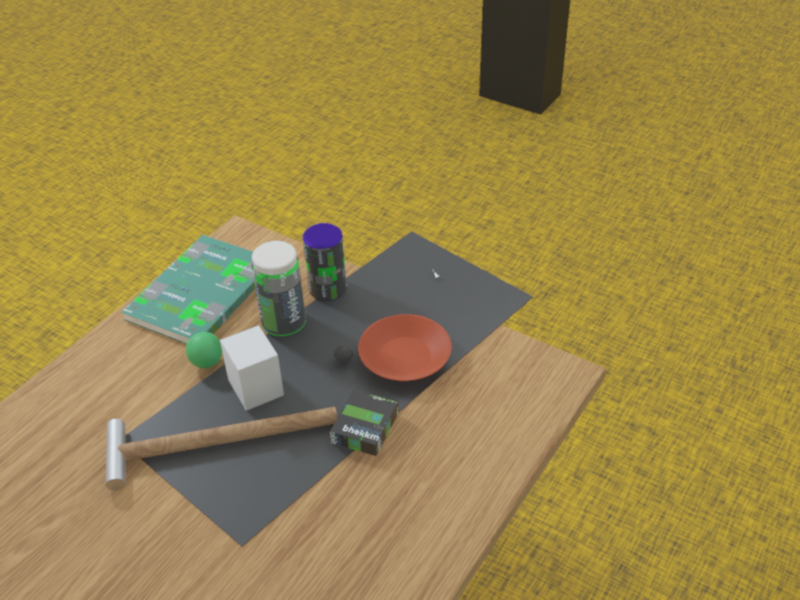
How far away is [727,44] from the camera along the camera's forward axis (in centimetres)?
355.7

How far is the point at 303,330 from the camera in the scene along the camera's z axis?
61.67 inches

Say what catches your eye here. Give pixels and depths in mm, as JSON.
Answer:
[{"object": "ball", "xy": [204, 350], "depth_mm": 1470}, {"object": "jar", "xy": [278, 288], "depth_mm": 1481}]

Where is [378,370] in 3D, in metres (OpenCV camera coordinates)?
(-0.033, 0.109, 1.473)

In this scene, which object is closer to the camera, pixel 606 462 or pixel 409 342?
pixel 409 342

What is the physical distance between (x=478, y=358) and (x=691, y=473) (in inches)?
33.39

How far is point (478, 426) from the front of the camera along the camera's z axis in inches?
55.51

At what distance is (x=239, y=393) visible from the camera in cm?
144.0

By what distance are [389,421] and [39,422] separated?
20.82 inches

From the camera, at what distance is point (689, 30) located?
3.645 meters

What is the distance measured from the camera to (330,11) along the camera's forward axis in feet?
12.589

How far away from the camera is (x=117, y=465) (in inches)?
52.68

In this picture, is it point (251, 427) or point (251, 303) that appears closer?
point (251, 427)

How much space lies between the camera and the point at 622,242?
2.715 metres

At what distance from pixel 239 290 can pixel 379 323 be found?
0.257 metres

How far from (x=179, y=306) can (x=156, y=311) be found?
0.038m

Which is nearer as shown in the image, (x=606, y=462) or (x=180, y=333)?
(x=180, y=333)

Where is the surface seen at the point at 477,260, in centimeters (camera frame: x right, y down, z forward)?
(21.7, -11.1, 267.2)
